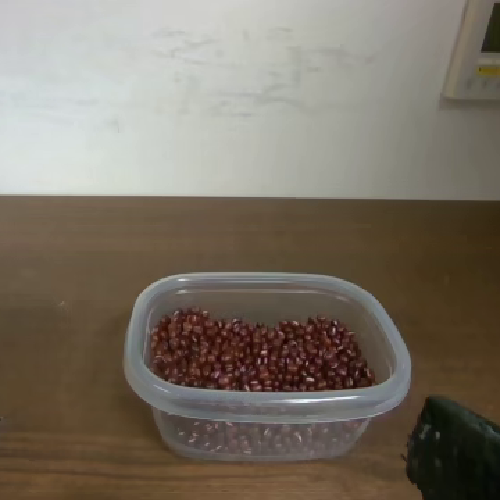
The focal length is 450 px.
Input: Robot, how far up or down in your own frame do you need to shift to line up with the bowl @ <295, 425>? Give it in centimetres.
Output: 11.7 centimeters down
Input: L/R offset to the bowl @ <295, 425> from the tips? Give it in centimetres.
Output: 4.9 centimeters to the right
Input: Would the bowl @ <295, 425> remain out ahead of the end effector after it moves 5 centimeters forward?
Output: yep
